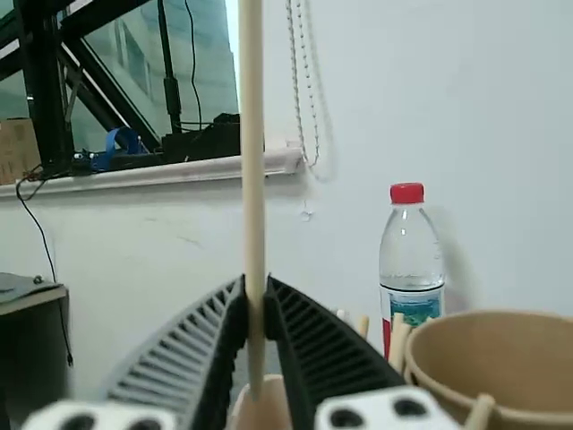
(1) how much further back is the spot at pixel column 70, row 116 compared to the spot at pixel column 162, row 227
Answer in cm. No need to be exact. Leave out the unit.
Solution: 47
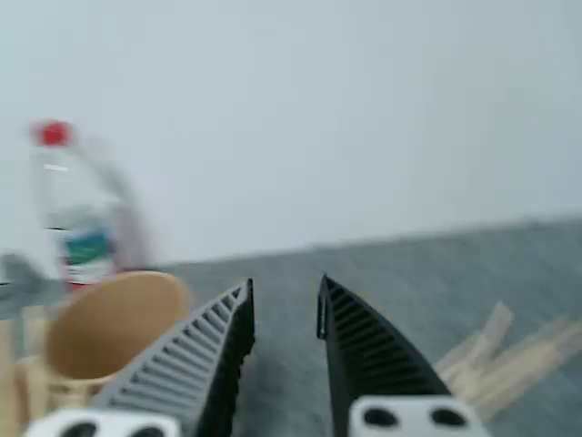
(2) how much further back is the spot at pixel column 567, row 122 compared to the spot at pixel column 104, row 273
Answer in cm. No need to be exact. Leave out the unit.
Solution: 8
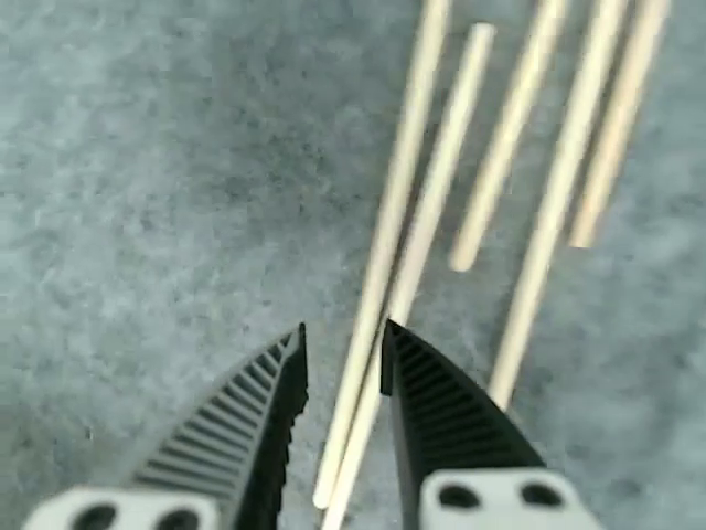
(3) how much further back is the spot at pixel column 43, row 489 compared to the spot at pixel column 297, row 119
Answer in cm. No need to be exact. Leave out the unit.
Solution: 3
